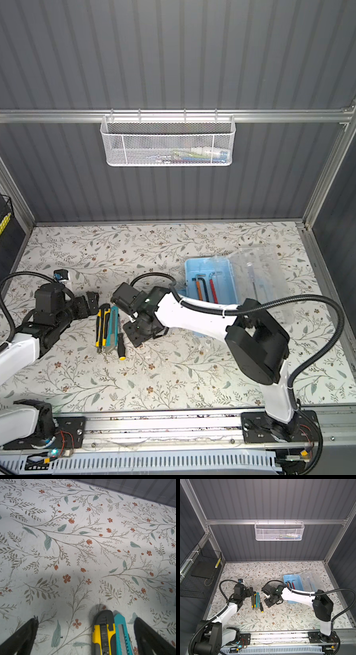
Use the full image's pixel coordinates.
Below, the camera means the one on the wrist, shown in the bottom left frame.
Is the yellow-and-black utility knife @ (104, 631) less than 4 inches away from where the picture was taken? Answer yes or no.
no
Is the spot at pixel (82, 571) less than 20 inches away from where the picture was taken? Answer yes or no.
yes
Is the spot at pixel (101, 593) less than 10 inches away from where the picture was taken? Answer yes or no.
yes
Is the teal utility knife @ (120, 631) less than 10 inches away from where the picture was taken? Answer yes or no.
yes
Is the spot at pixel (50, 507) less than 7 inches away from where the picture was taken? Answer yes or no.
no
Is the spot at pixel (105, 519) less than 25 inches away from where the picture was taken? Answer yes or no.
yes
